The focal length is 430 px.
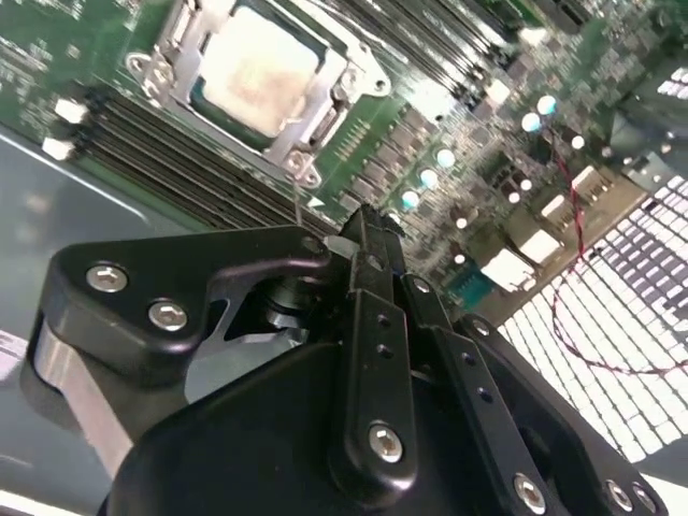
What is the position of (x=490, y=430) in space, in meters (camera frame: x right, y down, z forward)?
(0.026, 0.030, 0.073)

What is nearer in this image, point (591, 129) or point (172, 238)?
point (172, 238)

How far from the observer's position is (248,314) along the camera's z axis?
0.352 ft

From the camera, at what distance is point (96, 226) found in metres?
0.21

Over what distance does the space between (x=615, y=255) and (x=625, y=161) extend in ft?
0.16

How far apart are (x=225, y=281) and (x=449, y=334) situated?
0.168 feet

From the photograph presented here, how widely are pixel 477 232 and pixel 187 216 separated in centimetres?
15.6

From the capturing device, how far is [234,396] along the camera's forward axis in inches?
2.60

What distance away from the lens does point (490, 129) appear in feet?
0.67

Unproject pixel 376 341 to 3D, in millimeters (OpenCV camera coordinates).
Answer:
(7, 17, 83)

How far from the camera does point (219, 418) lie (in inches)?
2.41

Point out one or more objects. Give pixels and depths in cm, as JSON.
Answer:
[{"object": "thin metal rod", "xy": [297, 198], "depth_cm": 22.2}]

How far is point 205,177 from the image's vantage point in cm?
21.6

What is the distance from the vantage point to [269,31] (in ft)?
0.57

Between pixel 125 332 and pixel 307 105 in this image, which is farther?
pixel 307 105

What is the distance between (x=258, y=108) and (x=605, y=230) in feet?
0.54

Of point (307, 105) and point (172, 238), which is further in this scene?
point (307, 105)

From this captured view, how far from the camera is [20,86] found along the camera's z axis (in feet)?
0.64
